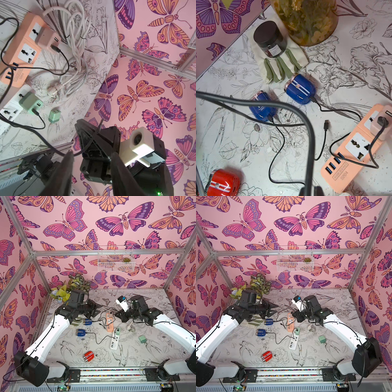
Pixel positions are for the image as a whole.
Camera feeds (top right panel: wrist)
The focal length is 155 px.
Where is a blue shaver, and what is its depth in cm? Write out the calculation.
Position in the image: (299, 89)
Edges: (292, 99), (307, 79)
Apparent span = sqrt((307 - 292)^2 + (99 - 79)^2) = 25 px
Physical span ≈ 5.3 cm
Depth = focal length * physical span / apparent span = 155 * 5.3 / 25 = 32.9 cm
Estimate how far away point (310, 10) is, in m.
0.34
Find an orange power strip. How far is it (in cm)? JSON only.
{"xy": [353, 149], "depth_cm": 26.6}
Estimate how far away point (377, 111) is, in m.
0.28
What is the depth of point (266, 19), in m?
0.54
